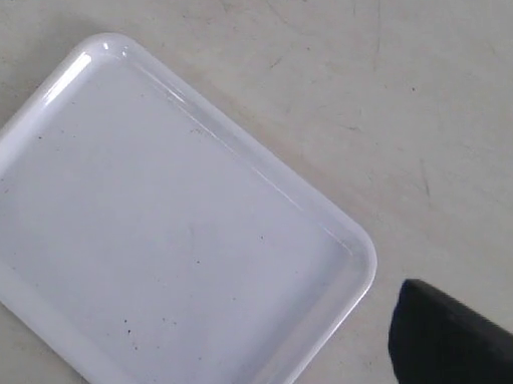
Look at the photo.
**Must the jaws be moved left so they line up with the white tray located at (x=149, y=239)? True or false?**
true

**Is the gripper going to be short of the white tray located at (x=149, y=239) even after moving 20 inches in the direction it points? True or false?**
false

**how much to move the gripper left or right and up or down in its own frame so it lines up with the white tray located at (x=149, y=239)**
left: 1.0 inches, down: 3.3 inches

